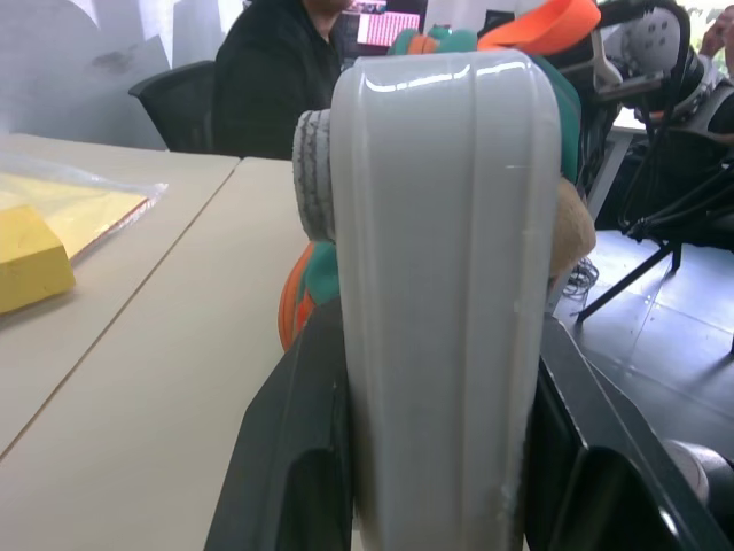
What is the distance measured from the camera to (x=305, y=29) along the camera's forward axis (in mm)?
925

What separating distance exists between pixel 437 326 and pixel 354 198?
1.9 cm

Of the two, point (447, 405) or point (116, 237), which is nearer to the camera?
point (447, 405)

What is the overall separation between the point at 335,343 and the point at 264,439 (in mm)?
19

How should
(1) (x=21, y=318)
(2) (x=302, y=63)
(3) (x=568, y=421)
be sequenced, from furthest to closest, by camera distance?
(2) (x=302, y=63)
(1) (x=21, y=318)
(3) (x=568, y=421)

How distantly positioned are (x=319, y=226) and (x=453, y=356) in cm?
2.6

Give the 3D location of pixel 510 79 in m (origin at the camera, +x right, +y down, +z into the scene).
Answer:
(0.018, -0.025, 0.056)

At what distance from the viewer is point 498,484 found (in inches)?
2.41

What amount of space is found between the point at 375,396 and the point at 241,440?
0.02 meters

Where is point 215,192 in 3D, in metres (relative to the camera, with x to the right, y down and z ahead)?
(-0.200, -0.115, 0.600)

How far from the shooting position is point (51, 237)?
39.7 cm

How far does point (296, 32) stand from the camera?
2.992 ft

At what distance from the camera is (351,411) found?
64mm

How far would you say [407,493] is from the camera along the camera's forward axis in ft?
0.21

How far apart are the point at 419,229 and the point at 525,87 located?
2.2 centimetres

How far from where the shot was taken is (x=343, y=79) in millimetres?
60

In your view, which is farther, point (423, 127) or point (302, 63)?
point (302, 63)

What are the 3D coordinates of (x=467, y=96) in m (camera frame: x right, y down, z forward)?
(0.013, -0.023, 0.056)

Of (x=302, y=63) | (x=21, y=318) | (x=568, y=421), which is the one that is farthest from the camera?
(x=302, y=63)

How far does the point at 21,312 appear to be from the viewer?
0.38 metres

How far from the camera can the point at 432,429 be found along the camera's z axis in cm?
6.0

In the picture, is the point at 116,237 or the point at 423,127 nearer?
the point at 423,127
